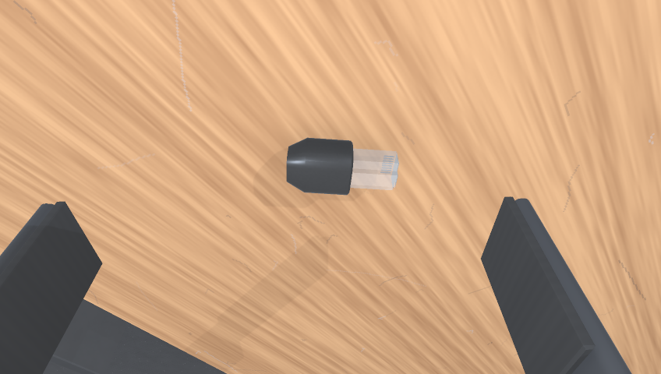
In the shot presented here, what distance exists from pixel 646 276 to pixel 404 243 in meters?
0.116

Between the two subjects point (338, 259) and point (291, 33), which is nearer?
point (291, 33)

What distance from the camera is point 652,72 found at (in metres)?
0.115

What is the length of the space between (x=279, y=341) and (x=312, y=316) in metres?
0.033

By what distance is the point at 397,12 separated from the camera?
0.105 m

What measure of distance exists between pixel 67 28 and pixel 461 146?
0.124 meters

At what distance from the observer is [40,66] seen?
4.55 inches

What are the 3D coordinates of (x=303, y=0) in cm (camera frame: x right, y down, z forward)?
(-0.7, -4.9, 10.3)

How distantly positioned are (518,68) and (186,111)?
103mm

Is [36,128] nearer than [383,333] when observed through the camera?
Yes

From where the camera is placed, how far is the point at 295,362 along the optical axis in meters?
0.239

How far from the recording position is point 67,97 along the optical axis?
12.2cm

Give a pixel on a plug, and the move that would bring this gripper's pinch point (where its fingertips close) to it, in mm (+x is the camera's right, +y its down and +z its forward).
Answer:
(339, 167), offset (13, -18, 21)

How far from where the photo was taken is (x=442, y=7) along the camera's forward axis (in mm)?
104

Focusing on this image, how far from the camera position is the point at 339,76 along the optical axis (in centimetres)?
11.7

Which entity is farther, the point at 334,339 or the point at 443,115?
the point at 334,339

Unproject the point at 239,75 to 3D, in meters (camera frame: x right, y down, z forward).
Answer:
(-0.027, -0.033, 0.117)

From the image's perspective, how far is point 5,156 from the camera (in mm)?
138
